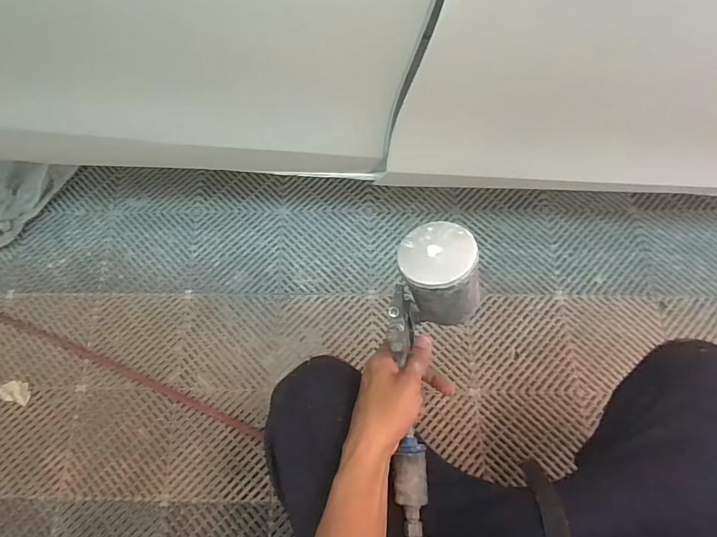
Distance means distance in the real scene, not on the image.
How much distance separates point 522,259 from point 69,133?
3.124ft

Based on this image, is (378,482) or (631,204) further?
(631,204)

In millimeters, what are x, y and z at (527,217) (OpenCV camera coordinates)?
(380, -116, 1030)

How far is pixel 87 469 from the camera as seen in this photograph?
762 millimetres

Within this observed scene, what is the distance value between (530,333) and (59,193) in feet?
3.658

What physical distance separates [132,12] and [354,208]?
1.882 ft

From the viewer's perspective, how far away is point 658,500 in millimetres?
524

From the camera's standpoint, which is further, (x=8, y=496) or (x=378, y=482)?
(x=8, y=496)

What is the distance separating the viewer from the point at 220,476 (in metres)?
0.783

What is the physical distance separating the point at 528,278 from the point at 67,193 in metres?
1.085

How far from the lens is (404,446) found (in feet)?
1.524

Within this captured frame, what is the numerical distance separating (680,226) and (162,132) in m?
1.141

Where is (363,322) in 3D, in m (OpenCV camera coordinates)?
(0.007, 0.115, 0.916)

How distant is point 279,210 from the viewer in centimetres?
99.5

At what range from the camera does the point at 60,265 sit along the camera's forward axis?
0.897 m

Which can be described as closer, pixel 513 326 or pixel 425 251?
pixel 425 251

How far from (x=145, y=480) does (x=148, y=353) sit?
0.793 feet

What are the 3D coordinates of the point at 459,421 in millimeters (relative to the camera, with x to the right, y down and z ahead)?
(194, 299, 864)

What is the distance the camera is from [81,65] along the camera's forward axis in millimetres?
692

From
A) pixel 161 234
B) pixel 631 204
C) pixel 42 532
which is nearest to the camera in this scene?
pixel 42 532

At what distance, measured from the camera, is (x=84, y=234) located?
933mm

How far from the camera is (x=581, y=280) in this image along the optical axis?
0.991 meters

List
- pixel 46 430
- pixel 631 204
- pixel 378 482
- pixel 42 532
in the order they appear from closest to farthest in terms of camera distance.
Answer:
pixel 378 482, pixel 42 532, pixel 46 430, pixel 631 204
